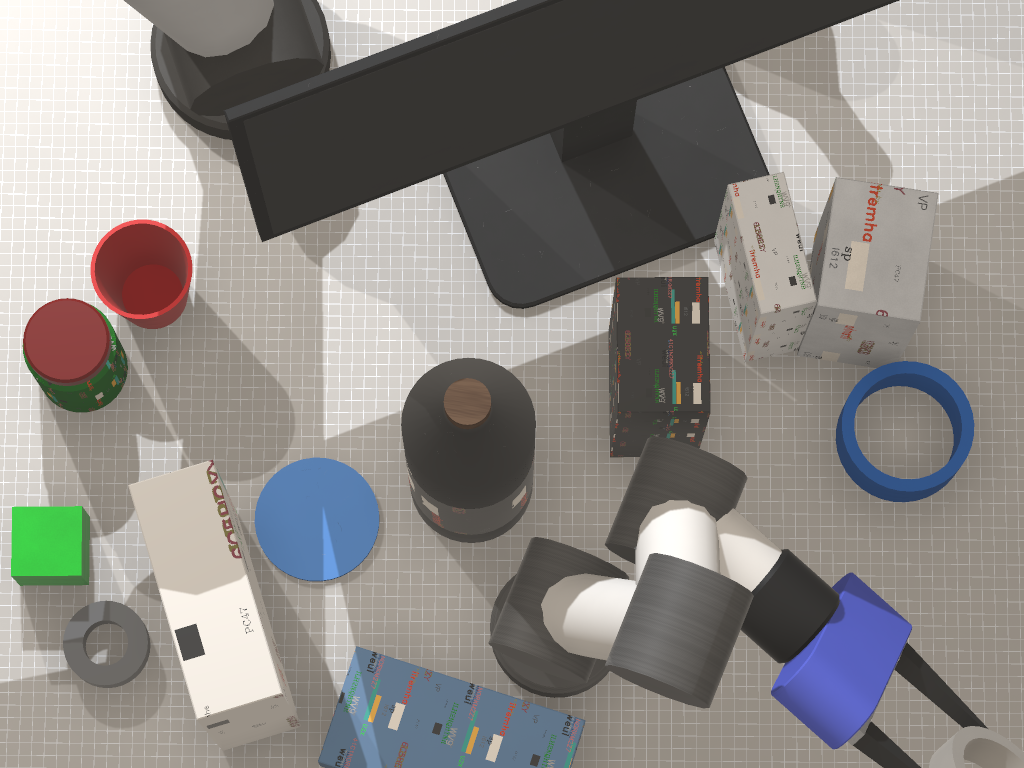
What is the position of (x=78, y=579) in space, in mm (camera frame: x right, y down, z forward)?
(-305, 138, 2546)

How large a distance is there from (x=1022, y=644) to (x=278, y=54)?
670 millimetres

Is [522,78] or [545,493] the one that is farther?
[545,493]

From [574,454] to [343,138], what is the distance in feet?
1.29

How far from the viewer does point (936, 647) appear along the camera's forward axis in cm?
256.9

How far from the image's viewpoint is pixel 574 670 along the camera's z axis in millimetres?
2420

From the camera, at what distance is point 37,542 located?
2532 mm

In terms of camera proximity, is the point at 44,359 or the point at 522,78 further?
the point at 44,359

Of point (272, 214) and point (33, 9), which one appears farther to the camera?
point (33, 9)

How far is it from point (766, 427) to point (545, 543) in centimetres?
24.1

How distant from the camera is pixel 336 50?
2.65 meters

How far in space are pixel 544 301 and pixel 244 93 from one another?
26.4 centimetres

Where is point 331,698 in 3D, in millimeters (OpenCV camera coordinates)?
(-128, 222, 2561)

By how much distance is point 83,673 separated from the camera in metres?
2.54

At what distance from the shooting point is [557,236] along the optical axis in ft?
8.58

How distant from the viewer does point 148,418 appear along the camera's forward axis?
102.31 inches

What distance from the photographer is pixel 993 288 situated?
261.9cm
